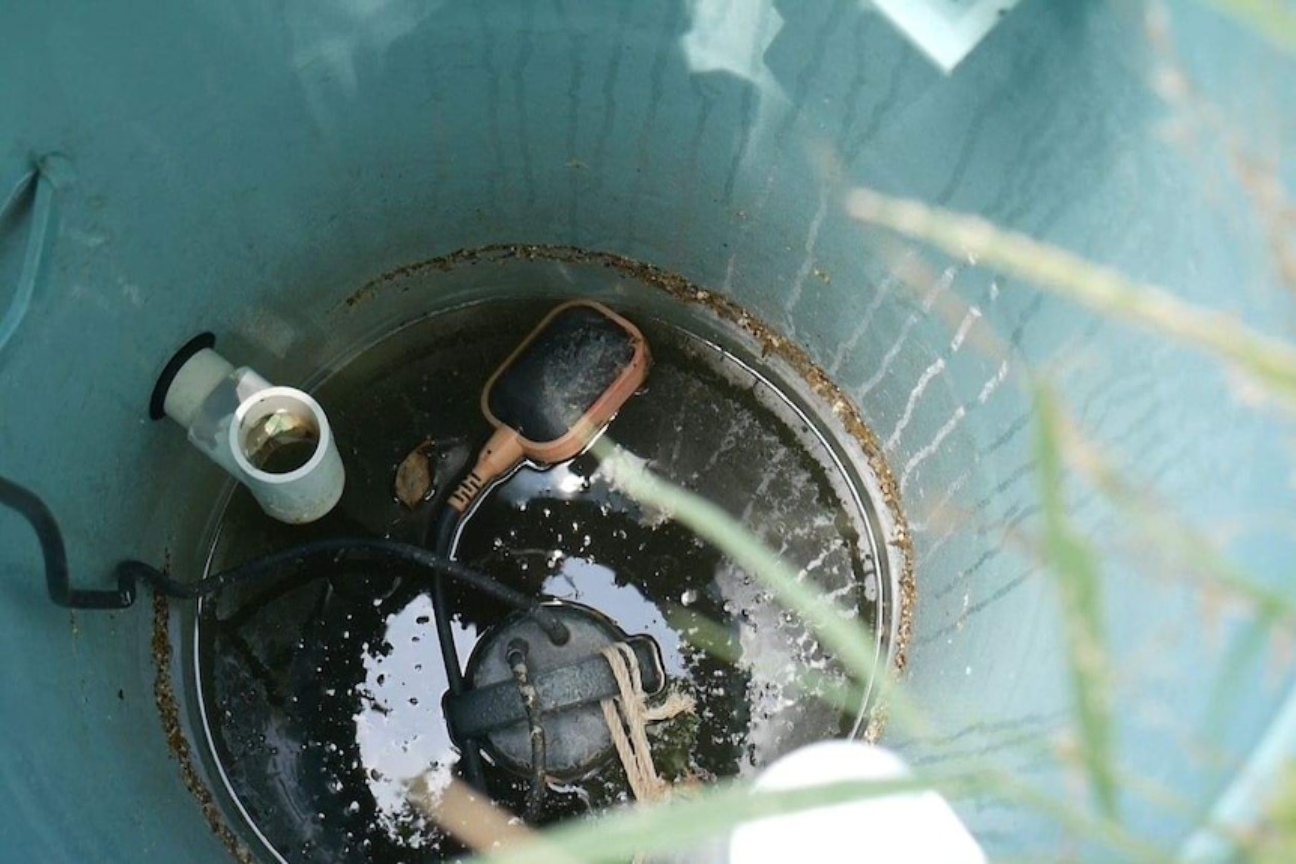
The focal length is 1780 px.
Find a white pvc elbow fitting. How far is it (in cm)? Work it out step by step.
Position in the image: (256, 433)
Endpoints: (173, 362), (337, 501)
Size in pixels = √((337 - 173)² + (501 - 362)²) = 215 px
True size ≈ 12.1 cm
Distance = focal length × true size / size in pixels = 1780 × 12.1 / 215 = 100.2 cm
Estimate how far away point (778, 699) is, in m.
1.09
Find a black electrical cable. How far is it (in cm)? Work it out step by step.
Position in the image: (342, 555)
Endpoints: (121, 564), (540, 600)
Size in pixels = √((540 - 121)² + (600 - 564)²) = 421 px
True size ≈ 24.6 cm
Distance = focal length × true size / size in pixels = 1780 × 24.6 / 421 = 104.0 cm
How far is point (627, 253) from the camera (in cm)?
112.0
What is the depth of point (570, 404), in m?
1.09
